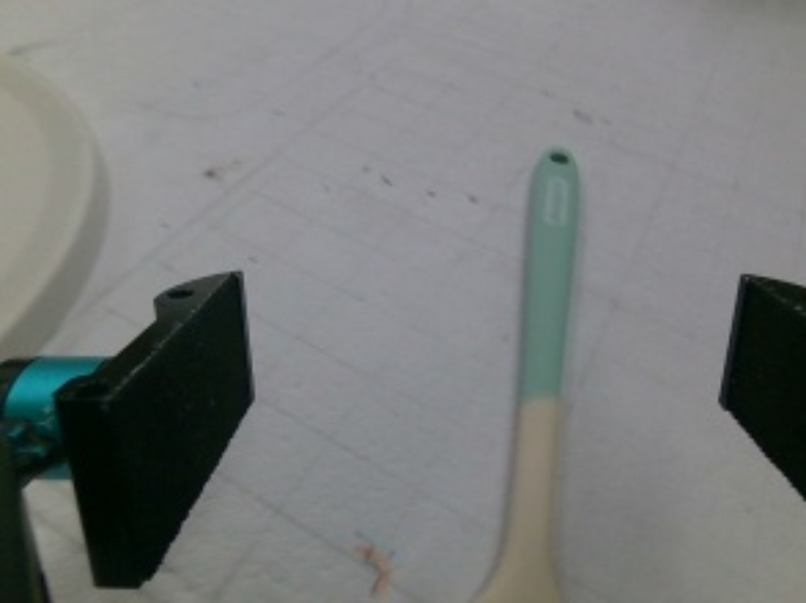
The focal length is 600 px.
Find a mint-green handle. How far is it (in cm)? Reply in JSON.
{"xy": [555, 195], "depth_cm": 20.1}
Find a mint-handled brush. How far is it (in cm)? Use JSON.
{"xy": [546, 256], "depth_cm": 18.1}
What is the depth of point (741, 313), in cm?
9.5
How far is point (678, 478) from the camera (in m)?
0.14
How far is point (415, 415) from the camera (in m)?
0.15
